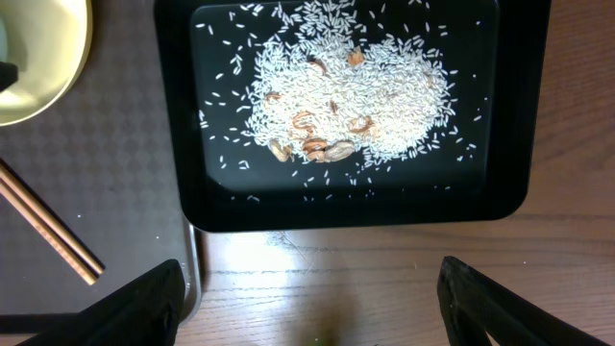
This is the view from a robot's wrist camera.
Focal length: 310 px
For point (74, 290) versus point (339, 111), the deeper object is point (74, 290).
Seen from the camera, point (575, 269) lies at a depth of 30.3 cm.
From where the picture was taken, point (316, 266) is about 30.0 cm away.
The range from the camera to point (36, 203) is 28.1 cm.
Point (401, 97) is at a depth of 26.0 cm.
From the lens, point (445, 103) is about 26.3 cm away.
